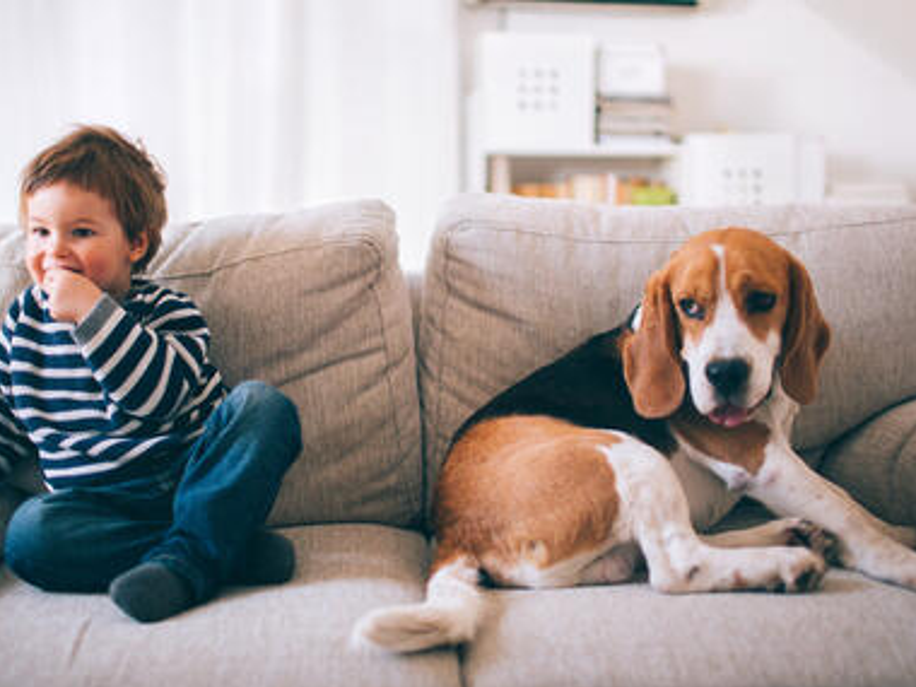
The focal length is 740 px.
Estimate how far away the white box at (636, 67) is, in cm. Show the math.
Opposite edges: (597, 71), (667, 71)
Physical size ≈ 32.1 cm
Size in pixels = 667 - 597 = 70 px
Distance = focal length * physical size / size in pixels = 740 * 32.1 / 70 = 339.3 cm
